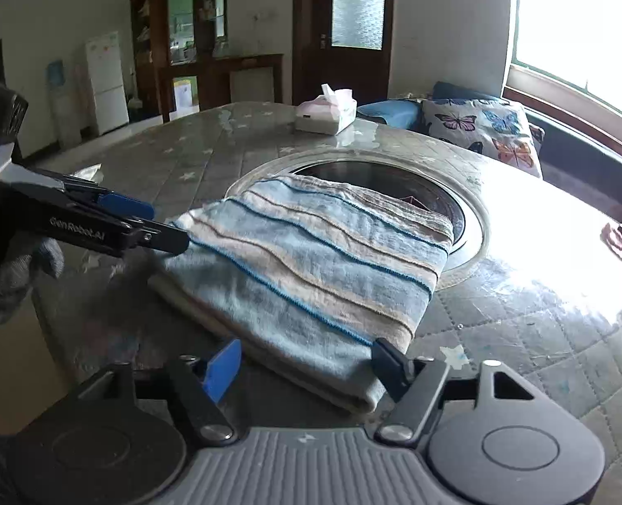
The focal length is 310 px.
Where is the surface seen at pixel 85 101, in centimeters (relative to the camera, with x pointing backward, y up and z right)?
(-285.6, 205.6, -294.2)

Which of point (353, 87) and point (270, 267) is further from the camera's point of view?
point (353, 87)

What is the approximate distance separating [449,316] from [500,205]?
25.0 cm

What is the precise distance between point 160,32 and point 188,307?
15.388 ft

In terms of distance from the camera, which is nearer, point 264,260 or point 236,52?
point 264,260

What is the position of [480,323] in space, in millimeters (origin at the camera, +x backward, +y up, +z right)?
(-203, -52, 129)

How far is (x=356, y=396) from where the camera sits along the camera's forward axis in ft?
0.483

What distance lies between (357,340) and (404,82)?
6.927 feet

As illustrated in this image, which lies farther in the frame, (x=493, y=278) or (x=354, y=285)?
(x=493, y=278)

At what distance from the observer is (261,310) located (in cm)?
18.8

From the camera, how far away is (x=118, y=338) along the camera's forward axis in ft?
0.605

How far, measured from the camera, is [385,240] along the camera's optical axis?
25.2cm

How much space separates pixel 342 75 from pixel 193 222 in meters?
2.418

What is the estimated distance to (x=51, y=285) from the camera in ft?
0.725

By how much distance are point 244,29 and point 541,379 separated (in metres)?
3.114

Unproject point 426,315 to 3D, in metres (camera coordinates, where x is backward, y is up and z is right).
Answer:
(-0.207, -0.045, 0.083)

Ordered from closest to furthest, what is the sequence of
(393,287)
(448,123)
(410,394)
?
(410,394), (393,287), (448,123)

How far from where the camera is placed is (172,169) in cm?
41.8

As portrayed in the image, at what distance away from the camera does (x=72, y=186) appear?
18.5 cm

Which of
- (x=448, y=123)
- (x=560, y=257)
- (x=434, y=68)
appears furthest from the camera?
(x=434, y=68)

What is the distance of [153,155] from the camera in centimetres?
47.6

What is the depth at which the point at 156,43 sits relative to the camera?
122.96 inches

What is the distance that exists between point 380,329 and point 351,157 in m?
0.340
